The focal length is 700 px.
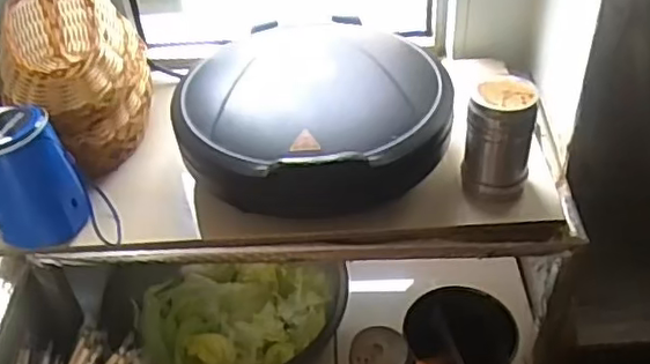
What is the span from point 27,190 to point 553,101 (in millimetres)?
600

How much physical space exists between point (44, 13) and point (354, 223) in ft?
1.318

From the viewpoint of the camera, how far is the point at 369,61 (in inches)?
28.94

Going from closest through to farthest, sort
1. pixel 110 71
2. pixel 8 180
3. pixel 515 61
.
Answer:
pixel 8 180 → pixel 110 71 → pixel 515 61

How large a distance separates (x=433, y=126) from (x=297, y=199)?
0.150 metres

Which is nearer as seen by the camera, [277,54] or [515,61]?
[277,54]

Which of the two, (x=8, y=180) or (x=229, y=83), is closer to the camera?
(x=8, y=180)

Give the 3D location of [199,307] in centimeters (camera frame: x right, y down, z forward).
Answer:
(-15.4, 15.5, 86.3)

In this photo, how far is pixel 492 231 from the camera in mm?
693

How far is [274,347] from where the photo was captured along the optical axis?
81.9cm

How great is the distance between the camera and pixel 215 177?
682 millimetres

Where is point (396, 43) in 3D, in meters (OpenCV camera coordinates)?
(0.079, -0.153, 0.776)

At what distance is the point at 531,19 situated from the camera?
907 mm

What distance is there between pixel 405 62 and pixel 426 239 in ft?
0.619

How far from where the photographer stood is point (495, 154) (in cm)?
68.0

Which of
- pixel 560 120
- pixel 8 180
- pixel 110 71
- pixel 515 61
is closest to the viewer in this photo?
pixel 8 180

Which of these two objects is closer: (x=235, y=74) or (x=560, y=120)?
(x=235, y=74)

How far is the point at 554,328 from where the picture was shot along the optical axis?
77.3cm

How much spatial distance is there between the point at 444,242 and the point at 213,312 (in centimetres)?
31.9

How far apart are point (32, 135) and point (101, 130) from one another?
0.312 feet

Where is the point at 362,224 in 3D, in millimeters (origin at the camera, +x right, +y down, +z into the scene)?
(38, 43, 703)

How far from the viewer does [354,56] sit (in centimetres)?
74.6

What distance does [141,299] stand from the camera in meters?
0.866
